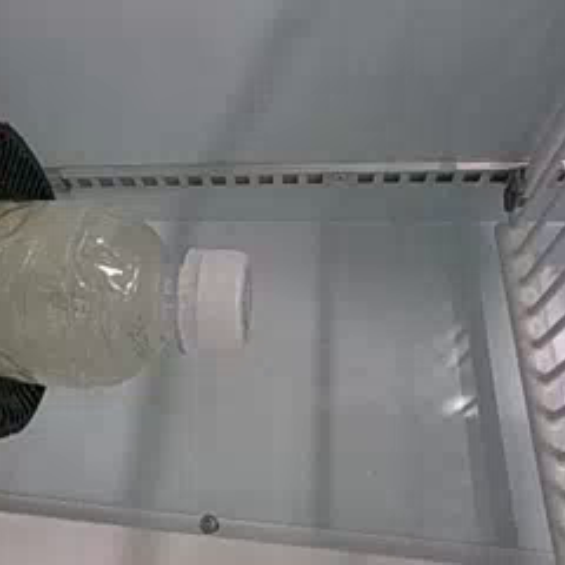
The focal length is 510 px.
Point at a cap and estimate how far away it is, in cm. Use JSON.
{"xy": [215, 286], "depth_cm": 14.2}
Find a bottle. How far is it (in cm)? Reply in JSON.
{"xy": [36, 290], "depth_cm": 13.7}
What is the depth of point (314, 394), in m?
0.277
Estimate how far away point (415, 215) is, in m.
0.305
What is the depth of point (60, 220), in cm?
14.4
